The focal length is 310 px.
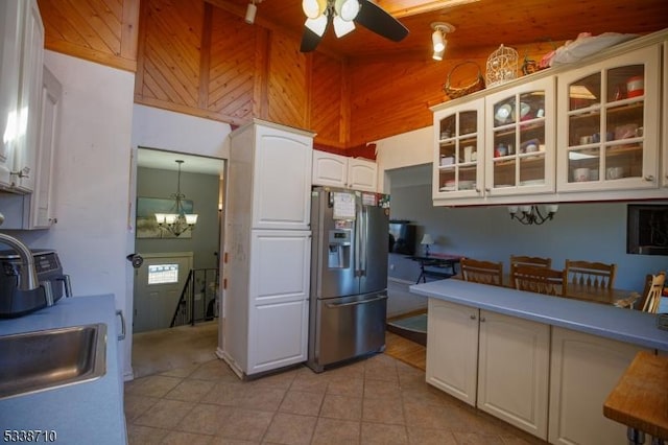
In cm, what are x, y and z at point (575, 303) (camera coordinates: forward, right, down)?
(211, 166, 56)

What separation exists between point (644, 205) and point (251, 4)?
11.0ft

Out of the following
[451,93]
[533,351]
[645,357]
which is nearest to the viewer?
[645,357]

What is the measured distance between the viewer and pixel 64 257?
1992 mm

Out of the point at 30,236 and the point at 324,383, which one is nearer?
the point at 30,236

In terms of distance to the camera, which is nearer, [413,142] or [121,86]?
[121,86]

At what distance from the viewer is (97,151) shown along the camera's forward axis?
2088 millimetres

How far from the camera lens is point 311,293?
287 cm

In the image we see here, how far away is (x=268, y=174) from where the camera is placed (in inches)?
104

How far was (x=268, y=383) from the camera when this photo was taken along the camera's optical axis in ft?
8.41

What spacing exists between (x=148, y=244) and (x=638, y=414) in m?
6.87

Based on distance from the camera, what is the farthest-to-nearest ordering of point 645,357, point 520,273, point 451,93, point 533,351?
point 520,273 > point 451,93 > point 533,351 > point 645,357

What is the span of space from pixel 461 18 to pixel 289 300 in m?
2.71

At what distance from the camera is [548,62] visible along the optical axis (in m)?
2.06

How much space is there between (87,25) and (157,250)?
15.9ft

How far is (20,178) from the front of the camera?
1284 millimetres

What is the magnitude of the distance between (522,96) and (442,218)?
17.6ft

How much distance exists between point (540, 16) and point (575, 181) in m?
1.23

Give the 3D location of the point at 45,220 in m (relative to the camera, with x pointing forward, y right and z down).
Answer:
(1.74, -1.64, -0.01)

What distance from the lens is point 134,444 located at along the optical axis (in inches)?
71.9

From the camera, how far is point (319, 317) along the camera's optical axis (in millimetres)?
2793

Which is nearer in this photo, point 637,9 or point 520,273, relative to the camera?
point 637,9

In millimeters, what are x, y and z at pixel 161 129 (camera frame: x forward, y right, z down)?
(2730, -1542, -834)
